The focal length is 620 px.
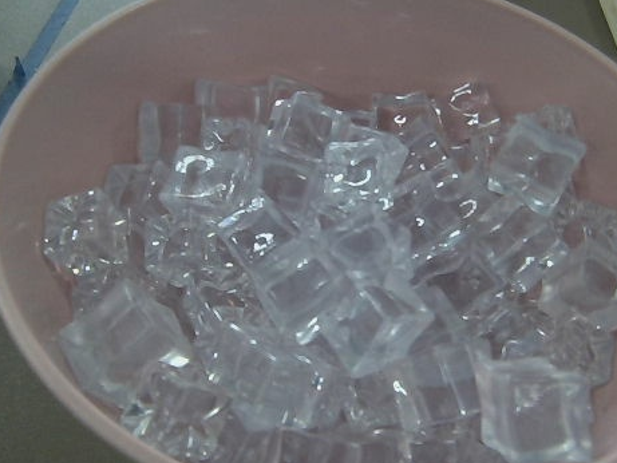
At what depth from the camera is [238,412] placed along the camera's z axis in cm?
15.9

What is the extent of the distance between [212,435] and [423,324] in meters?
0.065

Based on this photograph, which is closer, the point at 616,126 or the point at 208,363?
the point at 208,363

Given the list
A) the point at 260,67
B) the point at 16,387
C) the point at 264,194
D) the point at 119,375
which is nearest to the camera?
the point at 119,375

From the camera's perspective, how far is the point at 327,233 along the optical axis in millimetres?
196

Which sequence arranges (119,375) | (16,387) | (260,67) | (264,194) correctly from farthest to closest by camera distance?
1. (260,67)
2. (16,387)
3. (264,194)
4. (119,375)

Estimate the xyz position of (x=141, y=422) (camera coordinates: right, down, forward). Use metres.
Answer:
(-0.040, 0.046, 0.152)

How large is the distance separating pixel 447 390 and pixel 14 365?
161mm

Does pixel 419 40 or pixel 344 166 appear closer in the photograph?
pixel 344 166

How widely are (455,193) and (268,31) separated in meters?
0.096

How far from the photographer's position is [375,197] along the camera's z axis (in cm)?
20.9

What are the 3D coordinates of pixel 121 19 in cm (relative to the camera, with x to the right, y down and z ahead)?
(-6.3, -7.2, 21.4)

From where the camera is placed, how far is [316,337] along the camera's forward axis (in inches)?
7.03

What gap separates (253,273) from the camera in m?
0.187

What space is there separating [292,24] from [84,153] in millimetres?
93

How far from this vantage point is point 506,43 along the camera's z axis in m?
0.226

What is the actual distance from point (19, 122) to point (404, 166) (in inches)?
4.93

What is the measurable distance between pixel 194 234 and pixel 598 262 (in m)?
0.125

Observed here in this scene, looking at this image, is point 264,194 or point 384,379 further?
point 264,194

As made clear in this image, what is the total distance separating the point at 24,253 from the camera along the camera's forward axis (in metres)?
0.166

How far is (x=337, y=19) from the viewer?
9.50 inches

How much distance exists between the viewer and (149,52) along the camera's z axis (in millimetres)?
224

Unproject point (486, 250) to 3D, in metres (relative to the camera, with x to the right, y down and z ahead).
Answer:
(0.059, 0.006, 0.205)
